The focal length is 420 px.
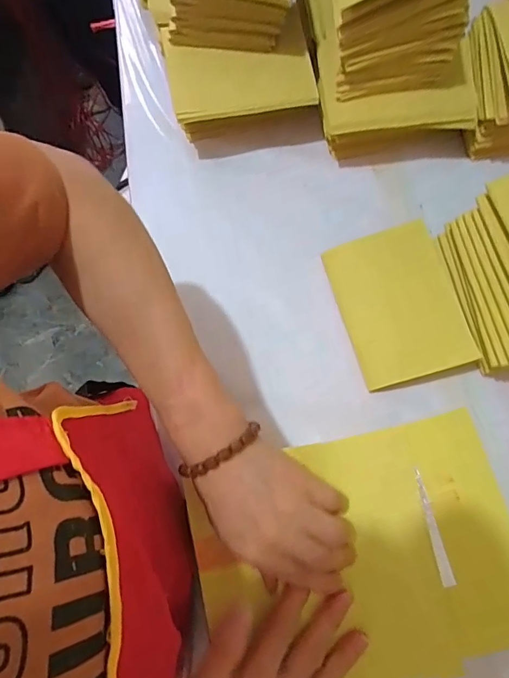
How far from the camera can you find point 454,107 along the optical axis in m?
0.47

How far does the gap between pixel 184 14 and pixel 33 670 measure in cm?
54.7

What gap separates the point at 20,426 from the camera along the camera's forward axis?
17.0 cm

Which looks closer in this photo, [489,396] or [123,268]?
[123,268]

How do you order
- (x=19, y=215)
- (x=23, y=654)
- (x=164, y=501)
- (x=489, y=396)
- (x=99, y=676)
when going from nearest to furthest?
(x=23, y=654) < (x=99, y=676) < (x=19, y=215) < (x=164, y=501) < (x=489, y=396)

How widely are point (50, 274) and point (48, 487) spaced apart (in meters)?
1.49

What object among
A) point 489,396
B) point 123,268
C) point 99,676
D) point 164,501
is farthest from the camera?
point 489,396

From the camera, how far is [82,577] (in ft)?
0.52

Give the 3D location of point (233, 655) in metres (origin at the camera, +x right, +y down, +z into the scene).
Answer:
(-0.013, 0.194, 0.259)

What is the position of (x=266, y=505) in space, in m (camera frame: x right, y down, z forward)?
(0.007, 0.107, 0.271)

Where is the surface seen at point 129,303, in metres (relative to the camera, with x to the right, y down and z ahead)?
(-0.080, -0.023, 0.271)

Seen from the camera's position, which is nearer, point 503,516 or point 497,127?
point 503,516

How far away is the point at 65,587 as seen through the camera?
0.499 feet

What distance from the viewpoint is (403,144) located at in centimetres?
51.3

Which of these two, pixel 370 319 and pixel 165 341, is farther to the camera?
pixel 370 319

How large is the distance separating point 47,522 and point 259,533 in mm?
149

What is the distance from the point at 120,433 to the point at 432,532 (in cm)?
23.8

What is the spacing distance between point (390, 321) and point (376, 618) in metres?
0.29

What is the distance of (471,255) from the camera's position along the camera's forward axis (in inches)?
16.70

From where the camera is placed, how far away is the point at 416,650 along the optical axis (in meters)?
0.29

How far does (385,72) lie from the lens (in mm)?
447

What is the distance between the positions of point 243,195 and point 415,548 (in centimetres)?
43.7

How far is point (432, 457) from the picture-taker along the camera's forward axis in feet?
1.09
